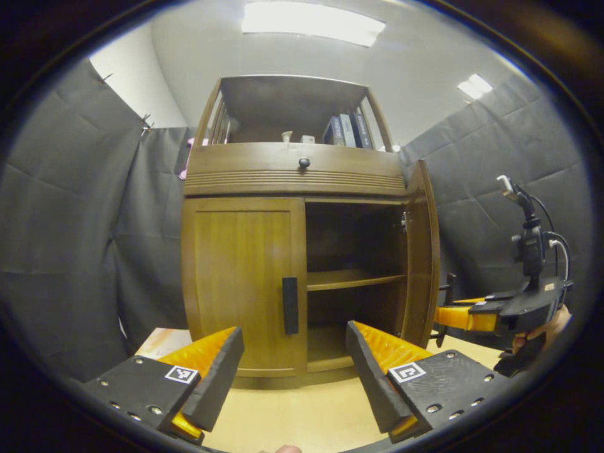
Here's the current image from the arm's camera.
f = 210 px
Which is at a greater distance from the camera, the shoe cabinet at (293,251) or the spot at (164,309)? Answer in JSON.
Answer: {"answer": "spot at (164,309)"}
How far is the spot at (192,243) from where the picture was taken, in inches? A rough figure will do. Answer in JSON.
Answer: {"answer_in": 12}
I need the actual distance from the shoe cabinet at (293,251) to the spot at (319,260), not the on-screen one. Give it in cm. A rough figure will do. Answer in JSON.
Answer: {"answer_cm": 37}
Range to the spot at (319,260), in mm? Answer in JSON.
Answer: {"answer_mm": 718}
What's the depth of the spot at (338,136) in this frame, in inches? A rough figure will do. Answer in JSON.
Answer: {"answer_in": 25}
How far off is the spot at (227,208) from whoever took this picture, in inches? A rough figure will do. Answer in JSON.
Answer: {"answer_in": 13}
